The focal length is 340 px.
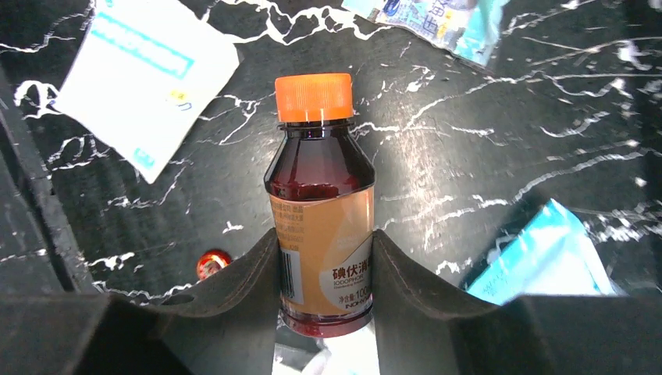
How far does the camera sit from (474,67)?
216 millimetres

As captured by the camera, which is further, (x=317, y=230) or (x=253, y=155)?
(x=253, y=155)

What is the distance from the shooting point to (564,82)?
8.39 inches

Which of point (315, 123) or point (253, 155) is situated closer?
point (315, 123)

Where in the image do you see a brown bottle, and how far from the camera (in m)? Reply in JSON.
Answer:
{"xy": [320, 180], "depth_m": 0.116}

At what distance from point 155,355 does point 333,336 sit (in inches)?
3.91

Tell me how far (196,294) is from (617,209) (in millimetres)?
270

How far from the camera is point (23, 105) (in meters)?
0.250

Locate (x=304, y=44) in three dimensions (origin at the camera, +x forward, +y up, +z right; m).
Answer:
(0.223, 0.096, -0.018)

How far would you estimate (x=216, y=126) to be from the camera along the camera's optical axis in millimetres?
239

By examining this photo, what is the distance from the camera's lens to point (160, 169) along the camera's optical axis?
0.234 metres

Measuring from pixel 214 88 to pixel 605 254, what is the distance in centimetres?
28.8

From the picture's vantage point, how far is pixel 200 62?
0.211 metres

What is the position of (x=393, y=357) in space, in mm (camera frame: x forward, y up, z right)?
(82, -41, 15)

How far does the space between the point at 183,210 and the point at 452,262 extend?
20.3 cm

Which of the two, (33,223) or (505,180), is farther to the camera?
(33,223)

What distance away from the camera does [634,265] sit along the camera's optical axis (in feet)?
0.764

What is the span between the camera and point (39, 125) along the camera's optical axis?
0.827 ft
